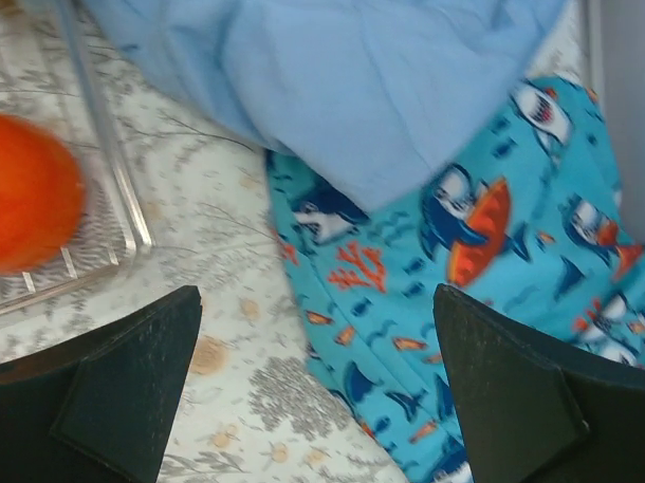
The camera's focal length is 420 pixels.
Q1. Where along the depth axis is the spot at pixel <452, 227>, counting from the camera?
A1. 28.1 cm.

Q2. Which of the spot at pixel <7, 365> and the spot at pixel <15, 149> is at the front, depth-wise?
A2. The spot at pixel <7, 365>.

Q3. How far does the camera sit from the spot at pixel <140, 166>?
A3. 31.7 cm.

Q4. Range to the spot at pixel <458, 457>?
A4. 30.9 cm.

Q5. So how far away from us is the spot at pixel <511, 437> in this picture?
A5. 8.9 cm.

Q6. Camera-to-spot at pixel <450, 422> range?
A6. 29.5 cm.

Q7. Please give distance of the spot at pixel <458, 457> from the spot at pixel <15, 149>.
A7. 36.5 cm.

